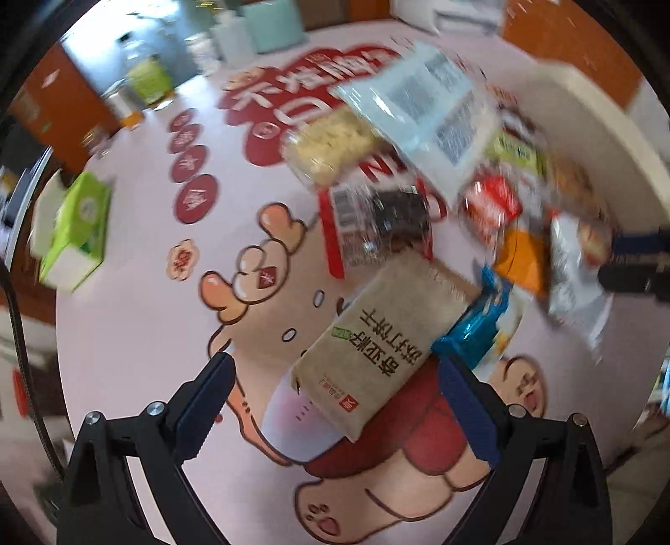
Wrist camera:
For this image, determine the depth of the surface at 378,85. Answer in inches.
5.7 in.
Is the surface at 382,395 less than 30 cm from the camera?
Yep.
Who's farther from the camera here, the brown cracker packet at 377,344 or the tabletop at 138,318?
The tabletop.
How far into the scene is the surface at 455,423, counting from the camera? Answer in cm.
13.8 cm.
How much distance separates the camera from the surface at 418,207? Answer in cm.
16.9 cm.
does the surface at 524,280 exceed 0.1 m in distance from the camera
Yep.
